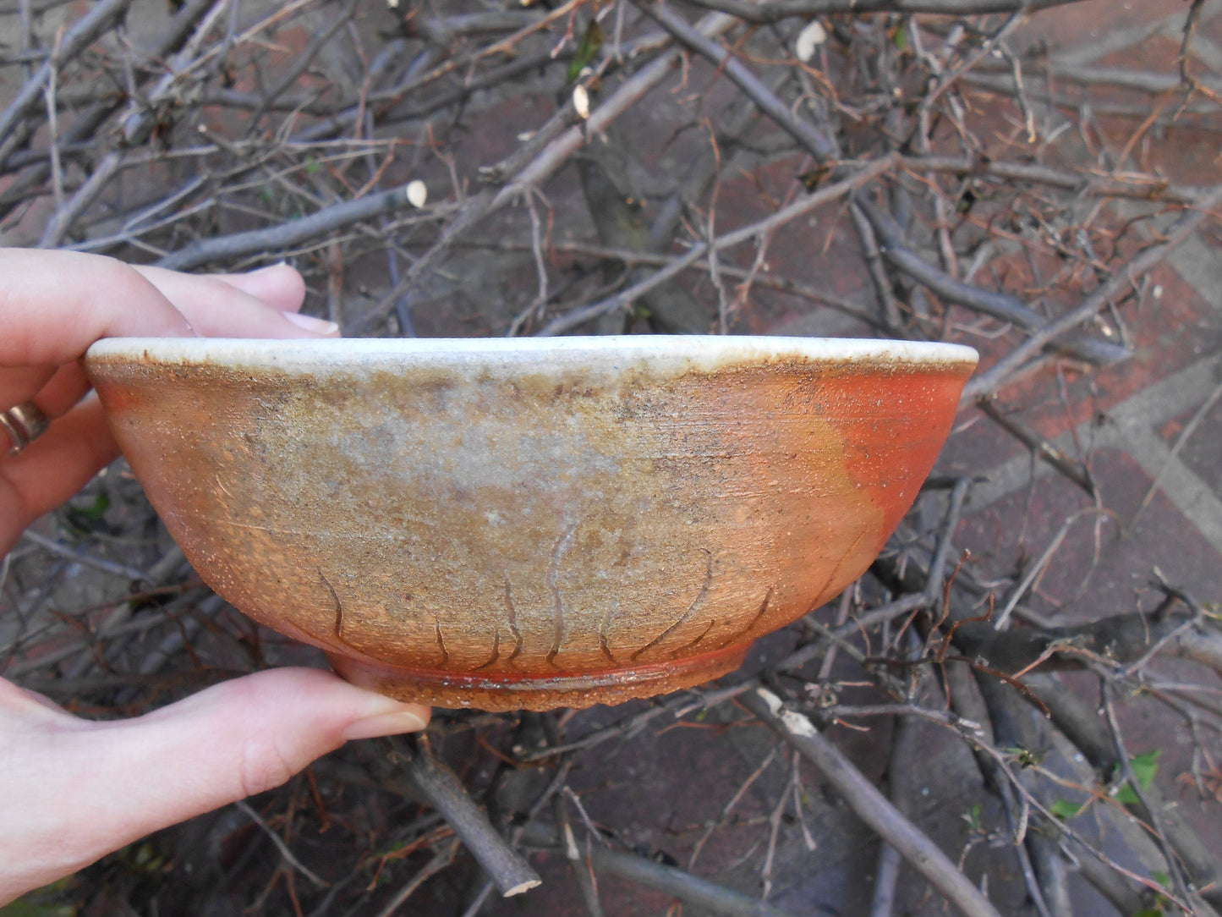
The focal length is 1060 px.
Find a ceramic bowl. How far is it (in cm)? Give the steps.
Pixel: (532, 496)
Edge pixels: (147, 489), (917, 489)
Span in pixels = 917 − 147 = 770 px
Real span ≈ 13.4 cm
Distance = focal length × real span ÷ span in pixels = 1060 × 13.4 ÷ 770 = 18.4 cm
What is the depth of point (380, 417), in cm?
17.1
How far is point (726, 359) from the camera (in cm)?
17.1
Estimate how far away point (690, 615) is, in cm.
19.7
